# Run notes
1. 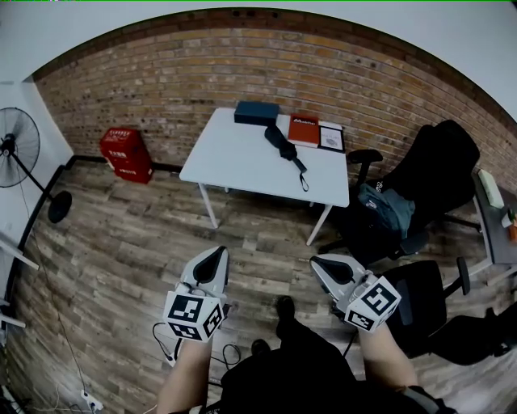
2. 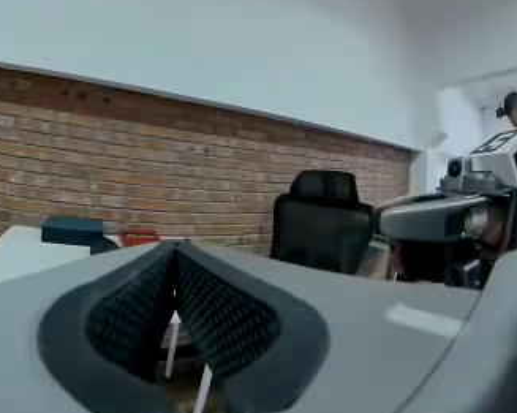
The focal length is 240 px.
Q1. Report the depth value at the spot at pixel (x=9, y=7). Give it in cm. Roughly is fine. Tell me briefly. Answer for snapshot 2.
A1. 36 cm or so.

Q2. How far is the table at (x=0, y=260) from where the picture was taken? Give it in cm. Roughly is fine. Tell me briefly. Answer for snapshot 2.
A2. 47 cm, roughly.

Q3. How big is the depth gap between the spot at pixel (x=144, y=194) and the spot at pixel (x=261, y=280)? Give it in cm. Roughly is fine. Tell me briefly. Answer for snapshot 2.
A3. 95 cm behind.

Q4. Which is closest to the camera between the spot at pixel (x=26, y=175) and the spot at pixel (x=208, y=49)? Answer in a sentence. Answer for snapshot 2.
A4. The nearer one is the spot at pixel (x=26, y=175).

